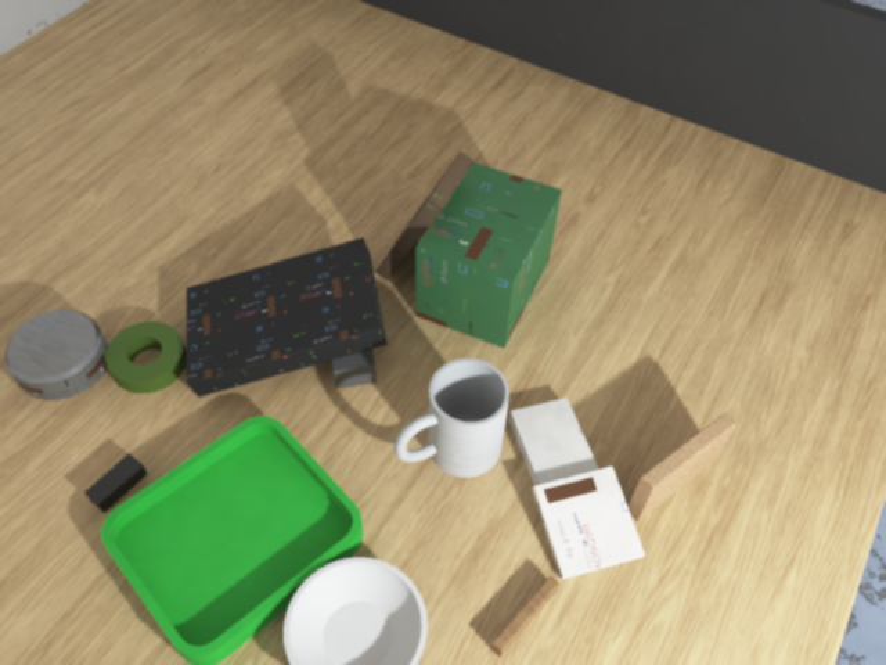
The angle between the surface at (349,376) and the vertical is 1°.
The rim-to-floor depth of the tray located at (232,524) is 19 mm.
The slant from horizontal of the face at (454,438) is 90°.
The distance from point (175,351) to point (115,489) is 143 mm.
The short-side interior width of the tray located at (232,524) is 136 mm.
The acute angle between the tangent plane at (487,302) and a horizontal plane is 90°.
